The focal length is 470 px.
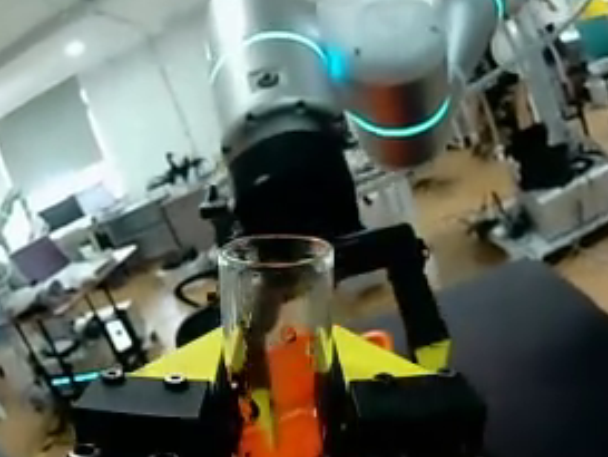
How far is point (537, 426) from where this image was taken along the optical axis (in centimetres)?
38.1

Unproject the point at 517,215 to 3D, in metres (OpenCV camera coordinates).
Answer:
(1.083, -0.038, 2.235)

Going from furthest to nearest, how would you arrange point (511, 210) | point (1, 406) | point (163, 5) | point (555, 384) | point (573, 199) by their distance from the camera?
point (163, 5)
point (1, 406)
point (511, 210)
point (573, 199)
point (555, 384)

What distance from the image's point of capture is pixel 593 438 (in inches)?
13.06

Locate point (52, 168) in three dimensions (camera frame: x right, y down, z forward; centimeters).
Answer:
(-316.9, -67.6, 535.0)

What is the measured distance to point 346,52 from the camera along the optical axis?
354 millimetres

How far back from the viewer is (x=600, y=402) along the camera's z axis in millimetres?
364

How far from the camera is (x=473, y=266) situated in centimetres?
235.1

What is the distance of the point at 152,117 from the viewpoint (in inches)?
204.28

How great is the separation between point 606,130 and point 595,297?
2.168 meters

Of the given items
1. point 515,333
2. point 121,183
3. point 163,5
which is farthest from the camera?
point 121,183

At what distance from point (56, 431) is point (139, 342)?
749 millimetres

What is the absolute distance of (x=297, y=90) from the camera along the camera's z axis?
316 millimetres

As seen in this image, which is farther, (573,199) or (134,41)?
(134,41)

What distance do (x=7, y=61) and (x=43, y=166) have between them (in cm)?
213.9

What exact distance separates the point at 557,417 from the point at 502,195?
2.962 m

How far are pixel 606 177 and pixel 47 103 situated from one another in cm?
577.9

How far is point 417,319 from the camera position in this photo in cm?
26.6

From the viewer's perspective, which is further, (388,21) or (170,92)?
(170,92)

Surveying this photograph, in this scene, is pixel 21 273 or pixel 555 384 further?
pixel 21 273

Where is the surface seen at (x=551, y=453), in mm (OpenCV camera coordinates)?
(217, 206, 343)

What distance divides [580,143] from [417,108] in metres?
2.398

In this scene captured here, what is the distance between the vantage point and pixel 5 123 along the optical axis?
519.3 cm
